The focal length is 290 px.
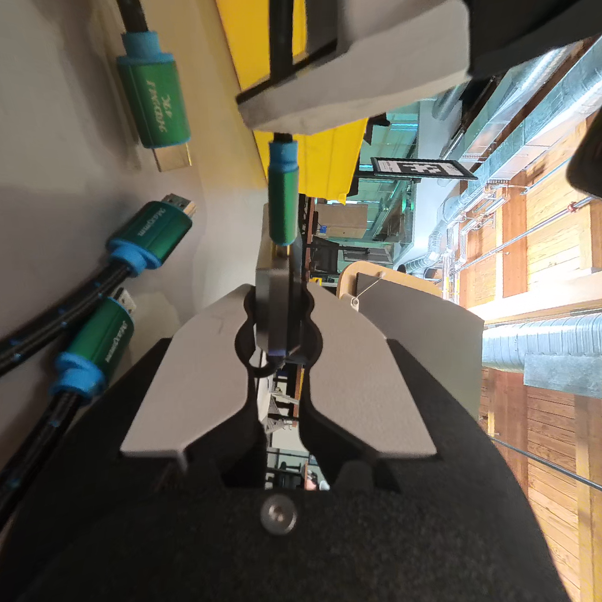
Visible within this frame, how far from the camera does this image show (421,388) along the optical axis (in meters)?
0.079

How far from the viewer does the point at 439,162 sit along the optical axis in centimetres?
114.6

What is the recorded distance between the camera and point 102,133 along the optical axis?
95 mm

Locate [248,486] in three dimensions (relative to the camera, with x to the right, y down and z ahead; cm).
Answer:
(-4.0, 13.8, 21.1)

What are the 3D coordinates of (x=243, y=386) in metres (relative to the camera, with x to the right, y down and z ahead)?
(-0.015, 0.023, 0.075)

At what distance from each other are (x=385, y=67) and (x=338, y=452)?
0.287 ft

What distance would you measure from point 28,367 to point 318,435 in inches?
3.10

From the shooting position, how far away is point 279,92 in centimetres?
7.7

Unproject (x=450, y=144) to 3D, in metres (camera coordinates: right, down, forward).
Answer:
(2.435, -2.568, 5.166)

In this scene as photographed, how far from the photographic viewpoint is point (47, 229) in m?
0.077

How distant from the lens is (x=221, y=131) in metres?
0.205

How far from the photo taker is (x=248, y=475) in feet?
0.700

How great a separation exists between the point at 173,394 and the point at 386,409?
0.173 feet

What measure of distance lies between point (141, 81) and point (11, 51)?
0.036 meters

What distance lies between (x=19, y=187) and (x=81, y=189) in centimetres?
2.0

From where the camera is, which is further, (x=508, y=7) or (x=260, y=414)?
(x=260, y=414)

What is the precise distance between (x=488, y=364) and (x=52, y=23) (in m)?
3.852

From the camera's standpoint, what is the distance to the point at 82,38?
0.085 m

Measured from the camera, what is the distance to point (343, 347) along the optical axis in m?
0.091

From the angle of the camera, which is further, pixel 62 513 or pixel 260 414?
pixel 260 414

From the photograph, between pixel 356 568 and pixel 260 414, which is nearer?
pixel 356 568
